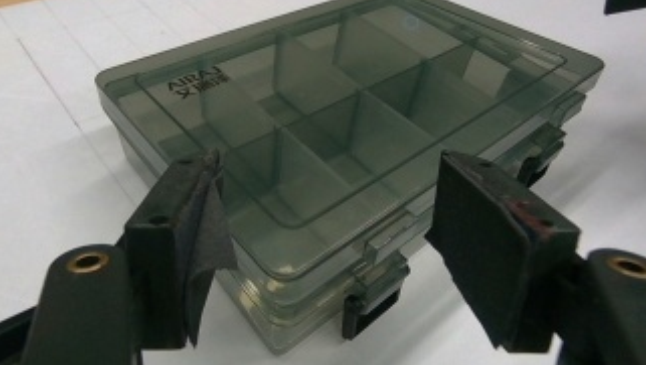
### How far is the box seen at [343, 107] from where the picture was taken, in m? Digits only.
0.201

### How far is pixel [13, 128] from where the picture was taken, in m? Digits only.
0.211

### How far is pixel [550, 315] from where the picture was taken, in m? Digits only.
0.076

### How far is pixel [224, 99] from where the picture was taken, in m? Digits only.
0.184

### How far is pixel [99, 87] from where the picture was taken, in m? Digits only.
0.173

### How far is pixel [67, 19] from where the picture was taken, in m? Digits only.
0.286

